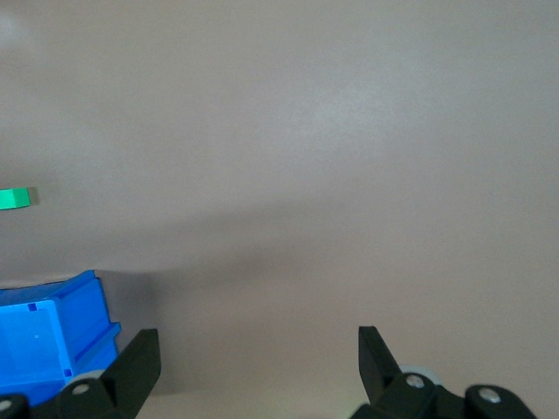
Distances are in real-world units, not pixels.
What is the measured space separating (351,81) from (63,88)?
51.6 centimetres

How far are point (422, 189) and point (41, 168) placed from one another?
707 mm

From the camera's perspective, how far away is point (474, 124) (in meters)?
0.577

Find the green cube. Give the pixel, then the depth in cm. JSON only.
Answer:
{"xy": [16, 197], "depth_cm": 60.4}

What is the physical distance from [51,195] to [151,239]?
8.30 inches

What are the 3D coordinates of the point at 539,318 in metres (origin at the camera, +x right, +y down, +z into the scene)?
(0.483, 0.201, 0.627)

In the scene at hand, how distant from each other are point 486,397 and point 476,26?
0.636m

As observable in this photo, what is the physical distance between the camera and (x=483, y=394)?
0.314 ft

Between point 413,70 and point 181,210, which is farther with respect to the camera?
point 181,210

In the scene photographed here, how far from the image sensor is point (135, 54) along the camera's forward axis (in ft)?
1.931

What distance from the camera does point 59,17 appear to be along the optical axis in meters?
0.585

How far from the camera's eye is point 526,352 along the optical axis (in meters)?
0.640

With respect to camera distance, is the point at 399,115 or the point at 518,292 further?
the point at 518,292

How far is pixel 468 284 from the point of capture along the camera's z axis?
2.048ft

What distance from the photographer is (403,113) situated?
1.904 ft

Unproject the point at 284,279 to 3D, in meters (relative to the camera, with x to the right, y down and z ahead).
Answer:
(0.005, 0.131, 0.643)

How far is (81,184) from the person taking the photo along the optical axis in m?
0.634

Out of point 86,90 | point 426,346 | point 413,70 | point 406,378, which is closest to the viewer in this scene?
point 406,378
